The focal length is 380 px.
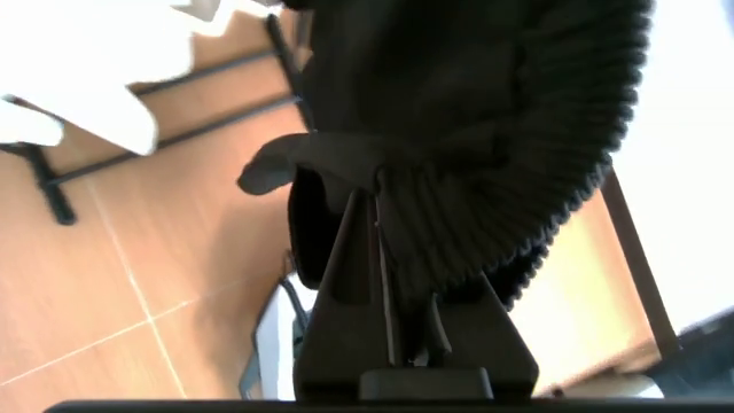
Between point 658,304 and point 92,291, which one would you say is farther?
point 658,304

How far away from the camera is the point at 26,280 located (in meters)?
1.04

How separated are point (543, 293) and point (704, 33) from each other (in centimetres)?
92.9

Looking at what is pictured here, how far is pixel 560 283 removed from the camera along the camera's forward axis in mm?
1433

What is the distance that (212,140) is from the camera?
1183mm

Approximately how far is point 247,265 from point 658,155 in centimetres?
143.2

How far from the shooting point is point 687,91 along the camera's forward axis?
1121mm

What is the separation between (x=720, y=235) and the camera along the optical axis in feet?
4.04

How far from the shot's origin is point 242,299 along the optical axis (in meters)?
1.17

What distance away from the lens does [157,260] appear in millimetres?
1123

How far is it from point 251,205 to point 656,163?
1.39m

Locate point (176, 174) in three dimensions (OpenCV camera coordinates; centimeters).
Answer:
(-56.7, -9.4, 115.1)

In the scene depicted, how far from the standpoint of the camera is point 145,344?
1099 millimetres

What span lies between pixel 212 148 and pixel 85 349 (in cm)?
68.0

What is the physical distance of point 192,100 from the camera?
1.18 metres

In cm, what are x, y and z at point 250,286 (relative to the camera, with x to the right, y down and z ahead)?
(-34.6, 25.2, 117.8)

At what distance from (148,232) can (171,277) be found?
0.15m

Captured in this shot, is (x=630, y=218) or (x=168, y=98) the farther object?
(x=630, y=218)

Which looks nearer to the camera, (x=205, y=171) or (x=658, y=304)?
(x=205, y=171)

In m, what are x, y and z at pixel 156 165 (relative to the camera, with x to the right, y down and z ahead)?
(-0.621, -0.121, 1.141)

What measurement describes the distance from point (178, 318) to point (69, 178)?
1.673ft
